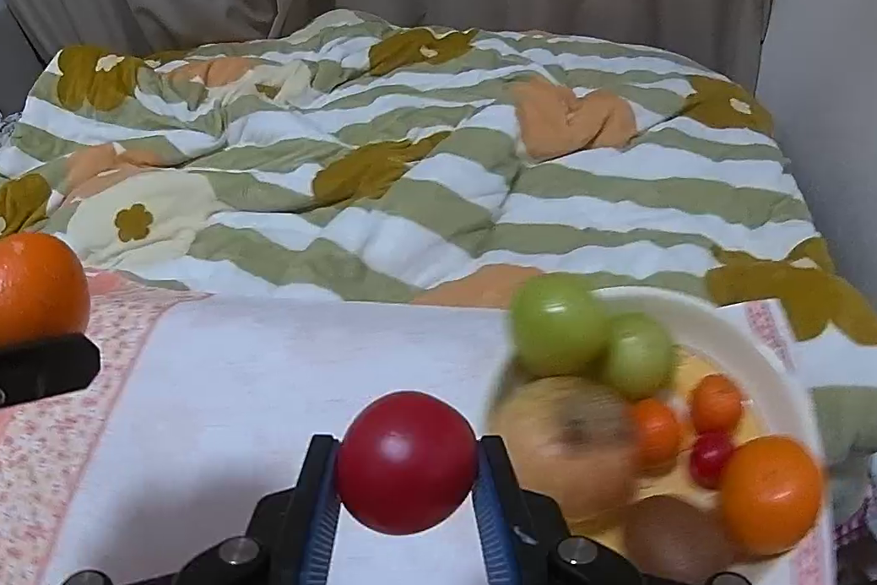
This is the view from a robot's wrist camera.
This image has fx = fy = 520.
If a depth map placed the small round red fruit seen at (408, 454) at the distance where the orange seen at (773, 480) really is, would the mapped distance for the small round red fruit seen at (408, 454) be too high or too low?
Too high.

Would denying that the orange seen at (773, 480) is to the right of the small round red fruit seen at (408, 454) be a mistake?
Yes.

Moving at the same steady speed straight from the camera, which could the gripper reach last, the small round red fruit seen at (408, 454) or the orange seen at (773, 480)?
The orange.

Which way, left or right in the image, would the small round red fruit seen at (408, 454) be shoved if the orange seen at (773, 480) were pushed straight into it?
Left.

